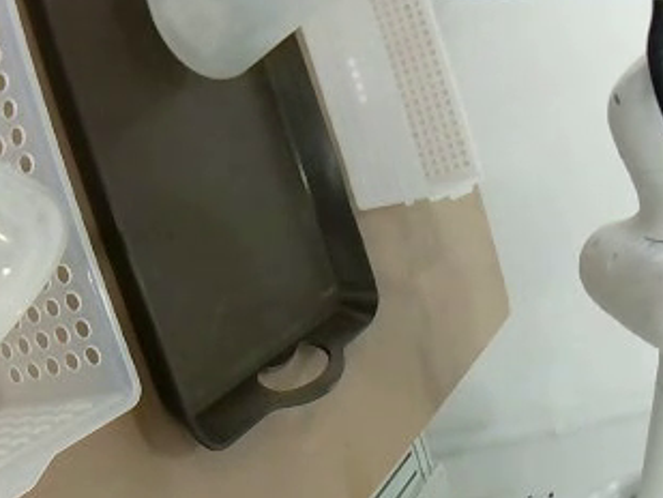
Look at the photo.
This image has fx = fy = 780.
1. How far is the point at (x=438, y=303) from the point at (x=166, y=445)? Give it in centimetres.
49.8
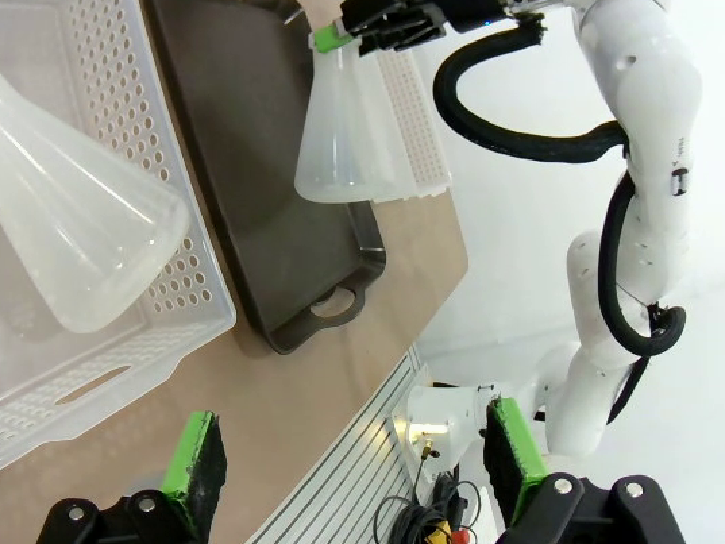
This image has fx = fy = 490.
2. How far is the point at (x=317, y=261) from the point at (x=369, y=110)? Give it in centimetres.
18.8
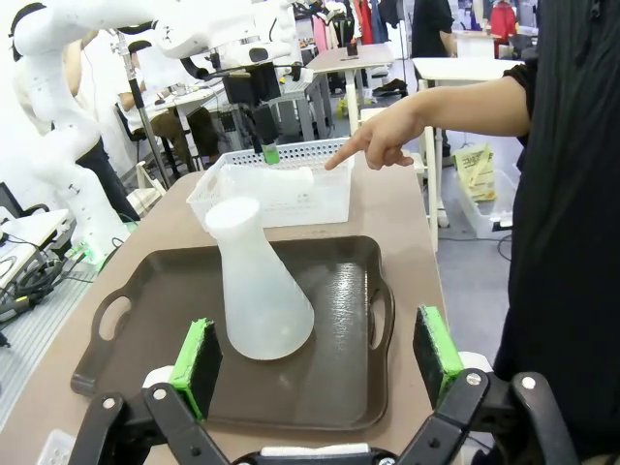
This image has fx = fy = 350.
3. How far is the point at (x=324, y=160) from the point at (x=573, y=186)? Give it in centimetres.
53.3
